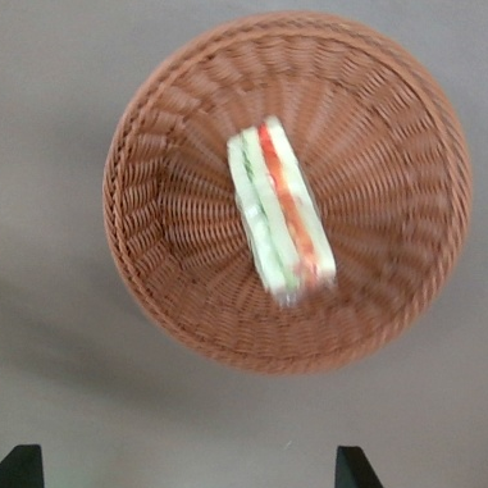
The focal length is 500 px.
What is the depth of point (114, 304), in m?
0.507
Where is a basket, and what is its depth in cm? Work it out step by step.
Location: (370, 123)
Edge pixels: (157, 322), (417, 62)
Apparent size = √((417 − 157)² + (322 − 62)²) = 368 px
Physical size ≈ 29.1 cm
Distance = focal length × physical size ÷ apparent size = 500 × 29.1 ÷ 368 = 39.5 cm
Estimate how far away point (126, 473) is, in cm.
59.6
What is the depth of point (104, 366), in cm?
53.8
